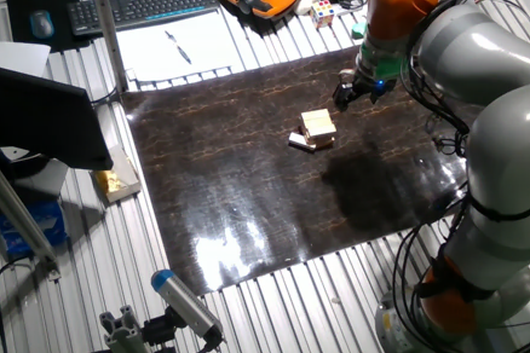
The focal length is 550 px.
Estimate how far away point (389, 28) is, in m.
1.011
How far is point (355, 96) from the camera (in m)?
1.261
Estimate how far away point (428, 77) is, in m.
0.898
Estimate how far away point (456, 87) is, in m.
0.847
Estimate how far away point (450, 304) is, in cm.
93.7
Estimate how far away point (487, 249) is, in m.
0.866
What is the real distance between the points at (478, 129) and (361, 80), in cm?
50.0
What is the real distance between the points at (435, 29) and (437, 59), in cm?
5.2
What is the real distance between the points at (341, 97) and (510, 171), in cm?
58.4
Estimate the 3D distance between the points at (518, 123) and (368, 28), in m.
0.453
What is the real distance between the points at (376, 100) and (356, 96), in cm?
9.6
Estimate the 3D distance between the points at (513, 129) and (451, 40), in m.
0.207
